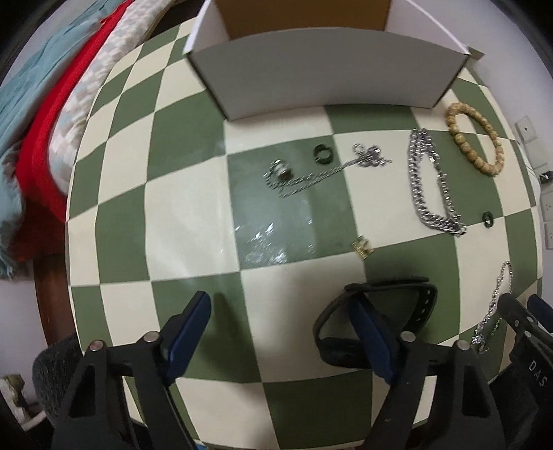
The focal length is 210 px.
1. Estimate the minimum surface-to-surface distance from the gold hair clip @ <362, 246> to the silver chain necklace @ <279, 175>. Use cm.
4.1 centimeters
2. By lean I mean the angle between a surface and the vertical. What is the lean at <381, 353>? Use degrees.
6 degrees
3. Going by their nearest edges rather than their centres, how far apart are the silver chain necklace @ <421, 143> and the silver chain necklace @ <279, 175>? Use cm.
1.3 centimeters
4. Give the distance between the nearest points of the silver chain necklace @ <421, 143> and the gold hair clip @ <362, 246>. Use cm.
4.1 centimeters
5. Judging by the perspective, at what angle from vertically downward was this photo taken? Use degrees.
12 degrees
